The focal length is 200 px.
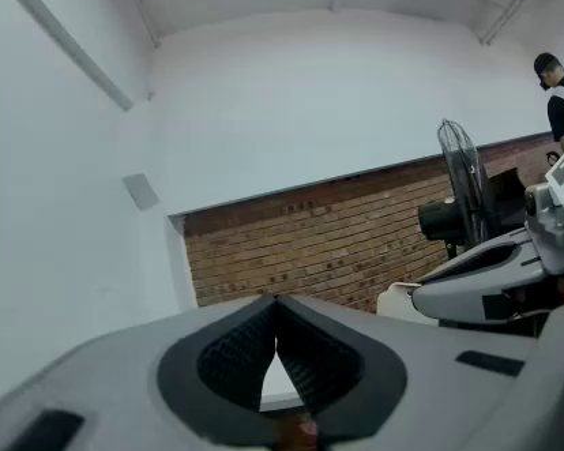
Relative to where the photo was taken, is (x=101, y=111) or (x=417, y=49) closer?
(x=101, y=111)

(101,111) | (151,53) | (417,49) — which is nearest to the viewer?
(101,111)

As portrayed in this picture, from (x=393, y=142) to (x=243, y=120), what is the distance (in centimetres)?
103.4

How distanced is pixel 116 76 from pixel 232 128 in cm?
79.8

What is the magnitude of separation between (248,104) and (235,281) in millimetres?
1179

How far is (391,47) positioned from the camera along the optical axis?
1.320 meters

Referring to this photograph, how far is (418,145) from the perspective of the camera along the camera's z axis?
1.260 meters

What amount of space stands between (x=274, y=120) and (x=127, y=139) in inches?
36.46

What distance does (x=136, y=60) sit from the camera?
98.6cm

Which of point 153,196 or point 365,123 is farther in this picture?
point 365,123

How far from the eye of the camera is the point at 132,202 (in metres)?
1.034

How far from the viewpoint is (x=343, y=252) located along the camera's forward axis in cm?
132.5

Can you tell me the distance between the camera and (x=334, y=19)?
1.321 meters

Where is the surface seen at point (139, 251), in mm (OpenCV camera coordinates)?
(-802, 168, 1029)

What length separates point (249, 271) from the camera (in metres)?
1.298

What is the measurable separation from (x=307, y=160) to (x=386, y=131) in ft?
2.049

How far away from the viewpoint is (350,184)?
1359 millimetres

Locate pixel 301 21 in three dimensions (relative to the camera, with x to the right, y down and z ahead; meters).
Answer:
(0.201, -1.808, 1.302)

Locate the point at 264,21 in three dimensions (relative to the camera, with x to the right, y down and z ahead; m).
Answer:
(-0.134, -1.795, 1.287)

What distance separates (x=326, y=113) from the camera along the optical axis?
1.238m

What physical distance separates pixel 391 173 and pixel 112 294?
1.823 m

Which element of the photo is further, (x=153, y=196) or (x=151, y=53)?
(x=151, y=53)

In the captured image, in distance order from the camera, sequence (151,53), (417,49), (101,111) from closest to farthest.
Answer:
(101,111), (151,53), (417,49)
